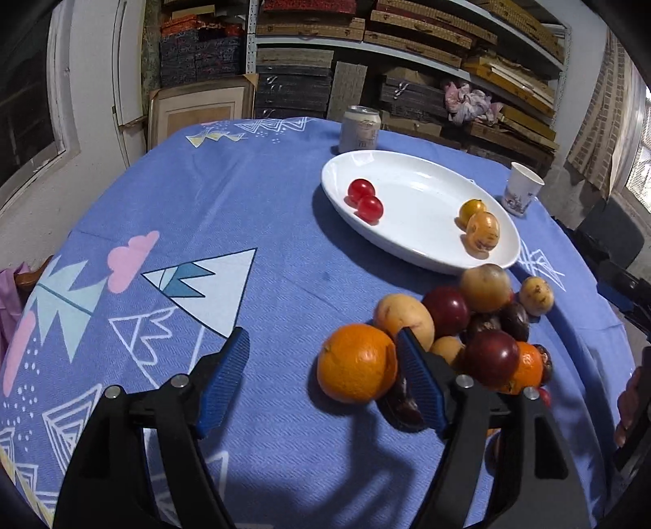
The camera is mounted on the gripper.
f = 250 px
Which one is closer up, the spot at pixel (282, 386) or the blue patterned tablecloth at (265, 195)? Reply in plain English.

Looks like the spot at pixel (282, 386).

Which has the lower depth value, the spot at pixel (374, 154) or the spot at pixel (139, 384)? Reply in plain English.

The spot at pixel (139, 384).

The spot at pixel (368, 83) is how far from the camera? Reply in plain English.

Somewhere near 1079 mm.

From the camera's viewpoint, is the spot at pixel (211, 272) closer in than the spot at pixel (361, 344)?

No

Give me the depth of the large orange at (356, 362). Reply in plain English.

Roughly 118 mm from the viewpoint.

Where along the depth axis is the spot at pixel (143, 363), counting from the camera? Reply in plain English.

Maybe 133 mm.

